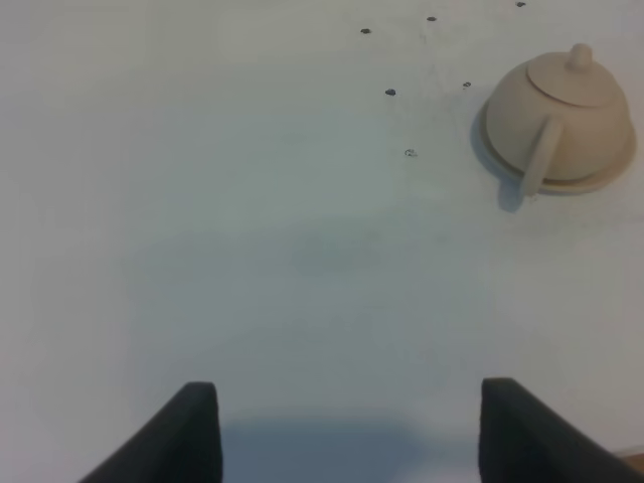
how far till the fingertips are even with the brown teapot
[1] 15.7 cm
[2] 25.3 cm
2

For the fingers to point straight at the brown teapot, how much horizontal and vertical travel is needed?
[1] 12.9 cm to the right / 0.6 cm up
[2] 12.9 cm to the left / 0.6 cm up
1

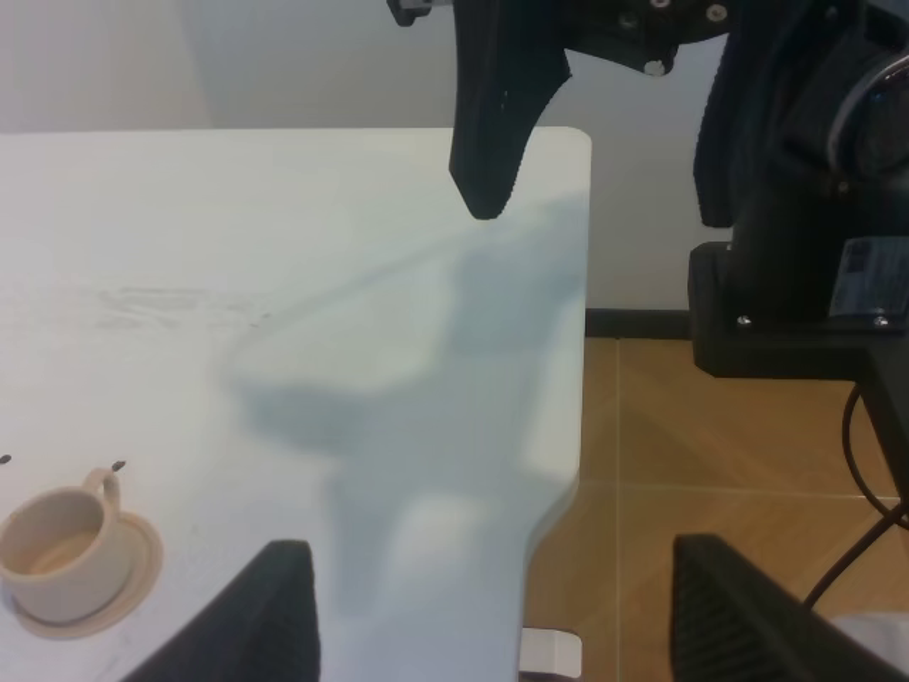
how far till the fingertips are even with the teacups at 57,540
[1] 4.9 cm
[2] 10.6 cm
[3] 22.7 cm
3

